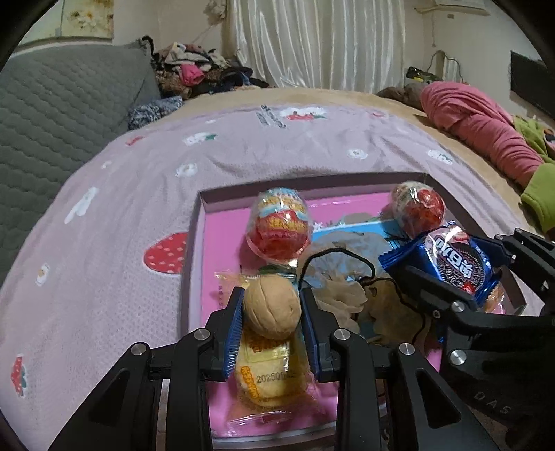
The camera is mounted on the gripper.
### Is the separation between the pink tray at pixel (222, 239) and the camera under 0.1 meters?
No.

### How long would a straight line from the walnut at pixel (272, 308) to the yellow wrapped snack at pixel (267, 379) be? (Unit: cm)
My estimate is 4.2 centimeters.

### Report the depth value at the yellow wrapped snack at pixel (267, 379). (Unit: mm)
Its depth is about 93 millimeters.

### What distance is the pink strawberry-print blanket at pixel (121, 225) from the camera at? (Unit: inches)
Roughly 8.7 inches.

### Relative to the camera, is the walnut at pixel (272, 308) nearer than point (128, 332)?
Yes.

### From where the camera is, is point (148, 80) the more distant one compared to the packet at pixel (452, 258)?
Yes.

